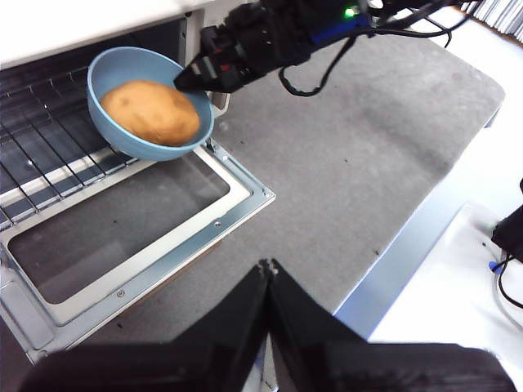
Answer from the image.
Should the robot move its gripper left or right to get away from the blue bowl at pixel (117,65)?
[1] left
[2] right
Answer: 2
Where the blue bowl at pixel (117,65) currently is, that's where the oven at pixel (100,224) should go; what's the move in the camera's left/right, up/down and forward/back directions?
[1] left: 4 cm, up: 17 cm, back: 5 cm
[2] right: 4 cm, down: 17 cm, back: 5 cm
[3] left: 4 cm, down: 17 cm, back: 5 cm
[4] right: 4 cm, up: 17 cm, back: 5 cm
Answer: 4
